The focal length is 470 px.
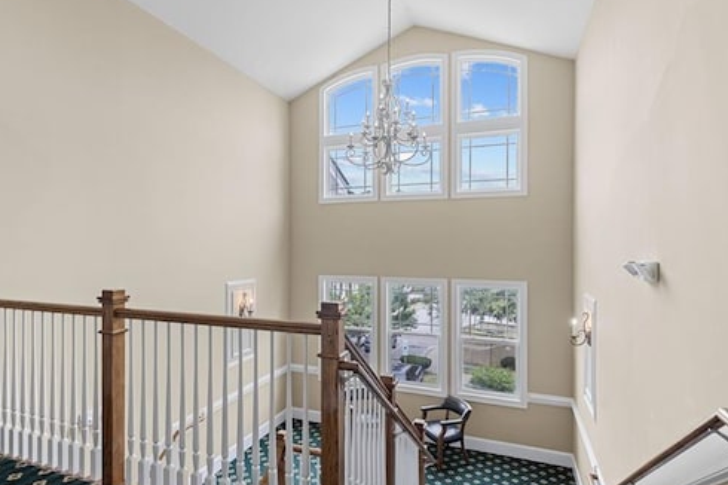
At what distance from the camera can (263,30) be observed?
5725mm

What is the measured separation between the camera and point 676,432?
2.29 m

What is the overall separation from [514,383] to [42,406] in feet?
19.3

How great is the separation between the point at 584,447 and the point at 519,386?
5.02 ft

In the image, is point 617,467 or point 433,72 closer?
point 617,467

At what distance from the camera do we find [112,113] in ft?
14.2

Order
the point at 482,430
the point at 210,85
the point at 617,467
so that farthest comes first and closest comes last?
the point at 482,430, the point at 210,85, the point at 617,467

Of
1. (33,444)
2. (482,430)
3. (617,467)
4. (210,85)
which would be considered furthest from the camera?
(482,430)

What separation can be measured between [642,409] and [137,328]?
4.23m

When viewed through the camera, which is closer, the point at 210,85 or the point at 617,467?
the point at 617,467

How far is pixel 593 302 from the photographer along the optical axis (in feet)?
15.8

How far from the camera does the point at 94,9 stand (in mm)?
4172

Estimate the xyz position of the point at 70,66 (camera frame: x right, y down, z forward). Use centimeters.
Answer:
(-259, -155, 394)

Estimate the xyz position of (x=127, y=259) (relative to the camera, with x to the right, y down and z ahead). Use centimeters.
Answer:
(-239, 17, 452)

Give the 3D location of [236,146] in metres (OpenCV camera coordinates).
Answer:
(-1.78, -1.33, 6.40)

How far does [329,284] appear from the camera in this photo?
7.72 meters

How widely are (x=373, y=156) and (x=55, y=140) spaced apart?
342 cm

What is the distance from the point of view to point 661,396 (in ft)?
8.35

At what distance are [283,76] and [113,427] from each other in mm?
5686

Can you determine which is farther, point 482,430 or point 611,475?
point 482,430

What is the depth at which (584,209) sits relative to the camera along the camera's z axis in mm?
5496

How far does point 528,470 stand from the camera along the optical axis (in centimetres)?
636

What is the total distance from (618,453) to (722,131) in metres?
2.61
